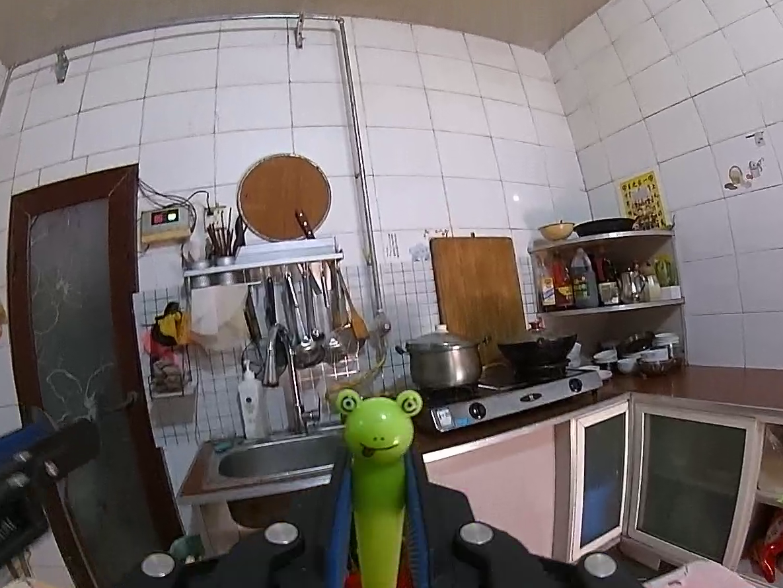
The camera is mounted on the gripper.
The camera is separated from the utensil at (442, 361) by 1.3 m.
